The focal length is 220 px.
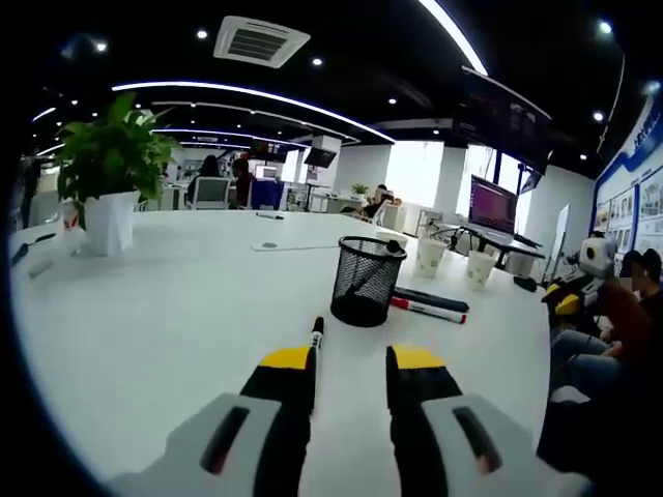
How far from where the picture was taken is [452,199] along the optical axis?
440.8 cm

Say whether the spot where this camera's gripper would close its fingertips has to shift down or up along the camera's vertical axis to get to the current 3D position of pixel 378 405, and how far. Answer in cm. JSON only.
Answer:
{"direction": "down", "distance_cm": 8.1}

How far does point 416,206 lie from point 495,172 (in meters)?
4.005

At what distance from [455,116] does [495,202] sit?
1.453 feet

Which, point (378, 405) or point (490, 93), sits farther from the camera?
point (490, 93)

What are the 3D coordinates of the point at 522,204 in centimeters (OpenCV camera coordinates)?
(352.9, -94.4, 326.3)

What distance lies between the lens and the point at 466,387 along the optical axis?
0.171 m

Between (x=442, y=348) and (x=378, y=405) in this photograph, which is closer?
(x=378, y=405)

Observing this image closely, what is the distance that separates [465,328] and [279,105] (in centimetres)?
564.5

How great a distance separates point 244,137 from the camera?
5.489 meters

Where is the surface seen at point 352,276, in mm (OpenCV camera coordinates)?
(7, 30, 255)

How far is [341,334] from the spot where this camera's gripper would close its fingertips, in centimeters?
13.0

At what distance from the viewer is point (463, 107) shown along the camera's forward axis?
0.691 meters

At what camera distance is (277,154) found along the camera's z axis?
3108mm

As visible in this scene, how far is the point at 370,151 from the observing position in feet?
18.325

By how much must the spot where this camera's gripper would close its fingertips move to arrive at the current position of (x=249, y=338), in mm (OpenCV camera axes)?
(-102, 43, 82)

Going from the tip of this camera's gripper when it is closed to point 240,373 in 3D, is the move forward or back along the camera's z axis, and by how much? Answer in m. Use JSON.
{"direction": "forward", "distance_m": 0.033}

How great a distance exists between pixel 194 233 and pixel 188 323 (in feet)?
1.376

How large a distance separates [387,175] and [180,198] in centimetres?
485.2

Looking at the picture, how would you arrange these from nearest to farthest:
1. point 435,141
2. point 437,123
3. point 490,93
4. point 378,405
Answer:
point 378,405 → point 490,93 → point 437,123 → point 435,141

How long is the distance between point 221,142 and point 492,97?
22.339 ft

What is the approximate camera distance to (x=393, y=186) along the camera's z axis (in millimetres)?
5441

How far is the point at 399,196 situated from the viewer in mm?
5327

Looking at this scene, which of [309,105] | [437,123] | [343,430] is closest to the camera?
[343,430]

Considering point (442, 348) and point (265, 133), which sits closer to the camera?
point (442, 348)

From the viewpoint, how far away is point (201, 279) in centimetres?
29.6

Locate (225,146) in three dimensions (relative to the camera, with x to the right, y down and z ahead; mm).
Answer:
(-3647, -3161, 5300)
